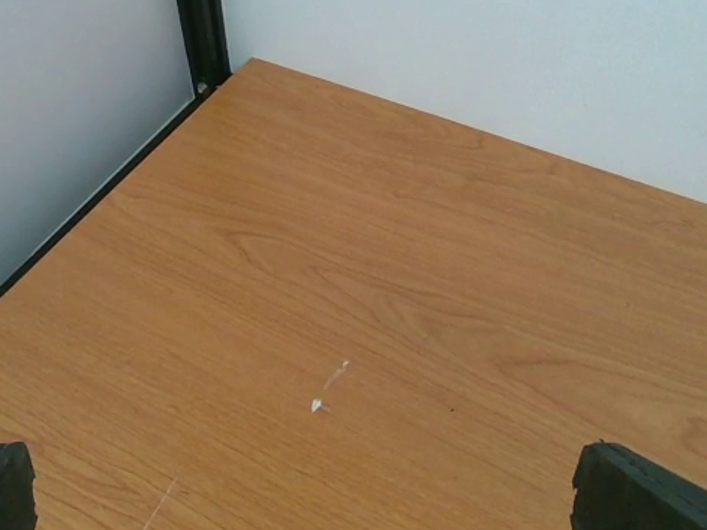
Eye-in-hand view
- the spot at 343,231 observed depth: 43 cm
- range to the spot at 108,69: 47 cm
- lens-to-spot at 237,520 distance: 30 cm
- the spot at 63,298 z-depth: 38 cm
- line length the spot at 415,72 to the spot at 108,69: 26 cm
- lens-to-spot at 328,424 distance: 34 cm
